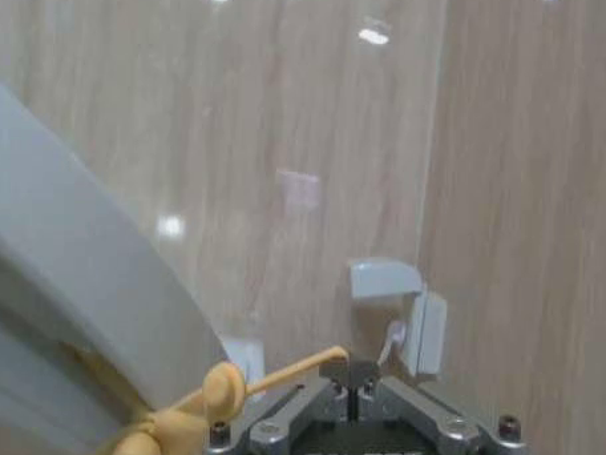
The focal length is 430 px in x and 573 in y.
**What is the depth value of pixel x=327, y=208?
A. 117 centimetres
B. 217 centimetres
C. 64 centimetres
D. 401 centimetres**
C

**How far away from the viewer does pixel x=251, y=301 sit?
A. 62 centimetres
B. 177 centimetres
C. 105 centimetres
D. 37 centimetres**
A

**Camera-to-pixel x=262, y=182 range?
A. 63 centimetres
B. 123 centimetres
C. 16 centimetres
D. 32 centimetres**
A

**Tell me the distance from the viewpoint to pixel x=298, y=158.
A. 135 centimetres
B. 63 centimetres**
B

**In three-dimensional space, how far apart are pixel x=251, y=301 and pixel x=43, y=37?
A. 7 centimetres
B. 21 centimetres
C. 38 centimetres
D. 12 centimetres**
C

**Please verify whether the lens is less than 45 centimetres from pixel x=168, y=77.
A. Yes
B. No**
B

**Has pixel x=253, y=51 got more than 25 centimetres of space between it and the camera?
A. Yes
B. No**
A

